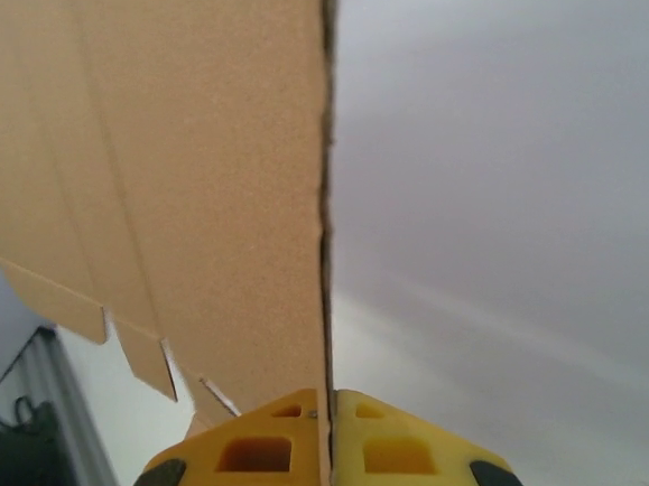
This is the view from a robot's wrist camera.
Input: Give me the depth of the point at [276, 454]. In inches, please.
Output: Maybe 2.8 inches.
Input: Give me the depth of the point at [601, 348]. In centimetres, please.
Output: I'd say 22.3 centimetres.
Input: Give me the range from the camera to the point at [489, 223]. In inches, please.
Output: Maybe 12.1 inches.
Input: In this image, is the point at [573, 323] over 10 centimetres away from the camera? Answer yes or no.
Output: yes
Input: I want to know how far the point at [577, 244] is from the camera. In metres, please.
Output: About 0.260 metres.
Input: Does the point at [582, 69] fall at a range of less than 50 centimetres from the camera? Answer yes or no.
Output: yes
